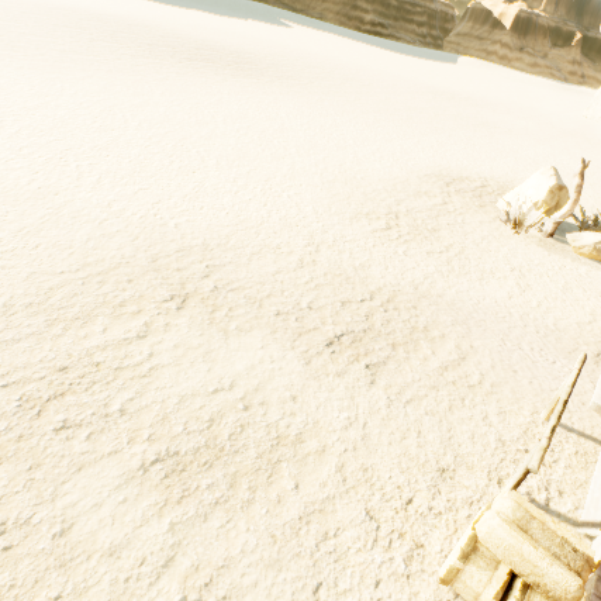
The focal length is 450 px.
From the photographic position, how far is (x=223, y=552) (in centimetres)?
427

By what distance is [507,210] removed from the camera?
580 inches

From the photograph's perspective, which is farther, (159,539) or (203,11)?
(203,11)

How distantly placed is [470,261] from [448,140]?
566 inches

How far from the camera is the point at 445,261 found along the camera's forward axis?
1085 cm

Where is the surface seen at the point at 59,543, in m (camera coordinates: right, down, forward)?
(-2.21, 2.26, 4.14)

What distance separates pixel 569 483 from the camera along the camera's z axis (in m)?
5.63

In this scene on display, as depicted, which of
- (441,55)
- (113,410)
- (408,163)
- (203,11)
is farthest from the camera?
(441,55)

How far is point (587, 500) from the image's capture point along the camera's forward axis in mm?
5396

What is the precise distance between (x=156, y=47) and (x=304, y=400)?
99.7 ft

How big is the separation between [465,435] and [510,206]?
9.72 meters

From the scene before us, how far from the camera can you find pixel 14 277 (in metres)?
7.47

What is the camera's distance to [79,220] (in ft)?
30.9

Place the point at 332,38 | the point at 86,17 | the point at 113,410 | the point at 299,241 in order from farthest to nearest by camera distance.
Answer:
1. the point at 332,38
2. the point at 86,17
3. the point at 299,241
4. the point at 113,410

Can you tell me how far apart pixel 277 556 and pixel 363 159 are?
15173 millimetres

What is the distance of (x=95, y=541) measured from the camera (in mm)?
4202

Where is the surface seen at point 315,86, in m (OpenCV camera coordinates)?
(1.07, -13.17, 29.13)

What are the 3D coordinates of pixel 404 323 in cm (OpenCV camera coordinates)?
(195, 44, 824)

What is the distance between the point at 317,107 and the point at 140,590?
2334 centimetres

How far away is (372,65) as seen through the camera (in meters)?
47.3

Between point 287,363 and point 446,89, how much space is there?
43455mm

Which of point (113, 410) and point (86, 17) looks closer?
point (113, 410)

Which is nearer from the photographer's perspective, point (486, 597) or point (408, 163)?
point (486, 597)
